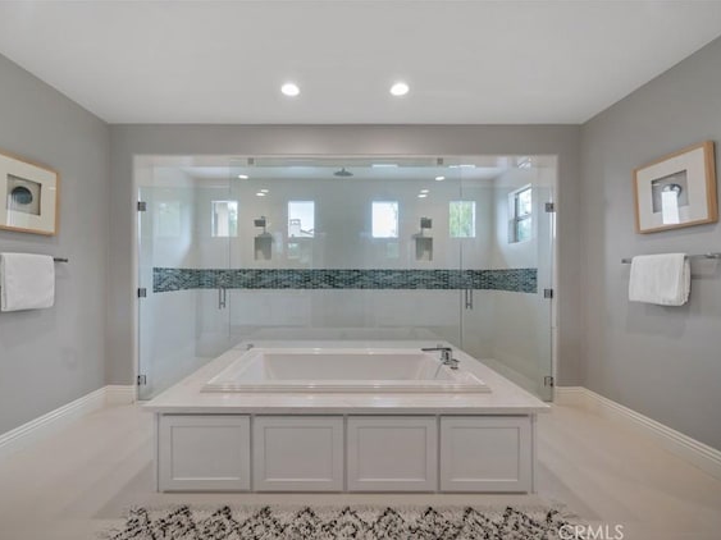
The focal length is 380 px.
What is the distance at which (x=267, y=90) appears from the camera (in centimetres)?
273

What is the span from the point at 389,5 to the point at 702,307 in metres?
2.44

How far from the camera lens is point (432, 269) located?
13.1 ft

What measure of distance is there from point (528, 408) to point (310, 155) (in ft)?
8.47

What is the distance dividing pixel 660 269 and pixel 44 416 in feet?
13.8

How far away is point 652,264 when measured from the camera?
8.34ft

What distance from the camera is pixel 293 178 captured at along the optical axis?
3.65 meters

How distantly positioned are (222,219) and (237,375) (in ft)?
7.79

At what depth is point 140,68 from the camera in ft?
7.93

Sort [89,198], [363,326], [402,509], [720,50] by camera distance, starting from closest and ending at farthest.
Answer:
[402,509] → [720,50] → [89,198] → [363,326]

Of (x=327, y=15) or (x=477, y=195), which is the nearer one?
(x=327, y=15)

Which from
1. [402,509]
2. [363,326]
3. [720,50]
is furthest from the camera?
[363,326]

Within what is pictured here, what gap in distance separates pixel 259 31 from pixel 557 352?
11.0 feet

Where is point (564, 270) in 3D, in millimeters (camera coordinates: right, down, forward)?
(1797, 6, 3458)

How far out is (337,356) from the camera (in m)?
3.06

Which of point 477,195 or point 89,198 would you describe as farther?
point 477,195

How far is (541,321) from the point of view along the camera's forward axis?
3.64 metres

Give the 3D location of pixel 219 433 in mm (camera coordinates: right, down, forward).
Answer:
(-723, 837, 1917)

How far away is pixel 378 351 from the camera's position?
311 centimetres

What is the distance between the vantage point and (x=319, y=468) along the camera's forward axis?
6.35 ft

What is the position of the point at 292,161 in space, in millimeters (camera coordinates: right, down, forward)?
(-620, -983, 3437)

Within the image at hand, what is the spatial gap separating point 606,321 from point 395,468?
223 cm

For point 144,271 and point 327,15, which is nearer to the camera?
point 327,15
